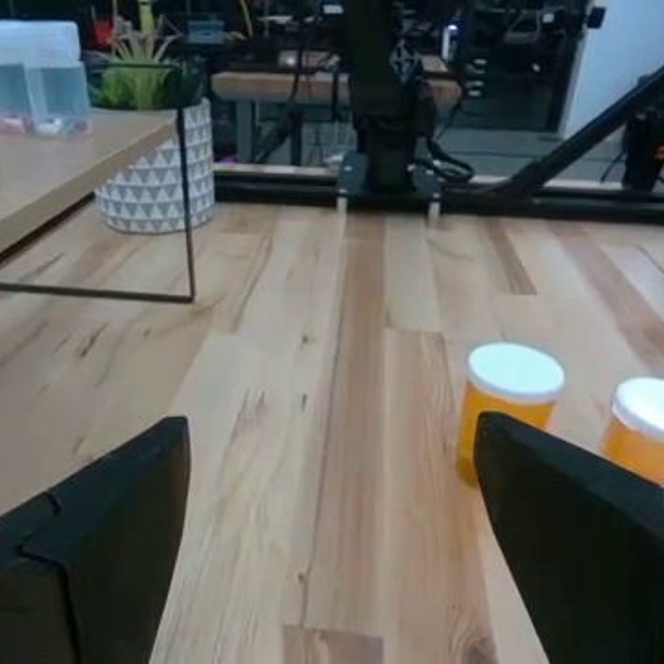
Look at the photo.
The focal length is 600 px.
(1) Using a camera frame where z increases straight out from the lens, is the z value of the potted plant larger than that of the white cap @ (515,371)?
Solution: yes
(2) Of the left or right border of the picture, which does the potted plant sit away from?
Solution: right
(3) Would the potted plant need a longer hook than the white cap @ (515,371) to pull it in to the camera?
Solution: yes
(4) If this photo were cropped to just its right half, would most of the potted plant survive the crop?
Solution: no
